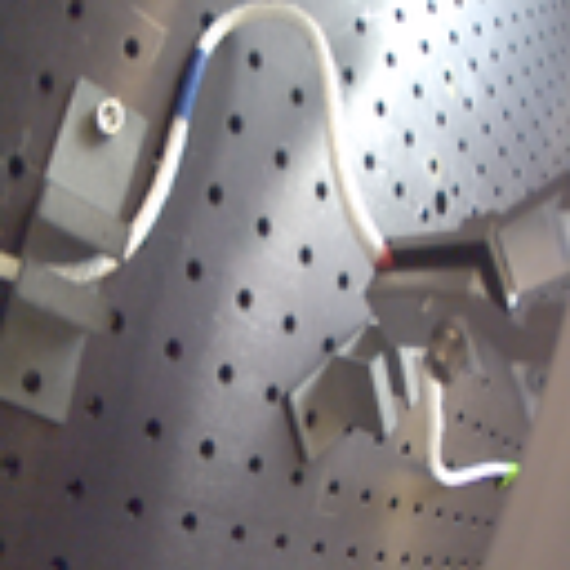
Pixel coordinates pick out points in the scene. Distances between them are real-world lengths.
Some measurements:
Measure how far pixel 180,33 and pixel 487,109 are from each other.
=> 228 mm
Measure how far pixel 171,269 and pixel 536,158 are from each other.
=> 319 mm
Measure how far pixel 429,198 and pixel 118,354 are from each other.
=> 188 mm
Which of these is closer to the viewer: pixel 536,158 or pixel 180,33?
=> Pixel 180,33
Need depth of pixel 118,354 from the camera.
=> 168 mm
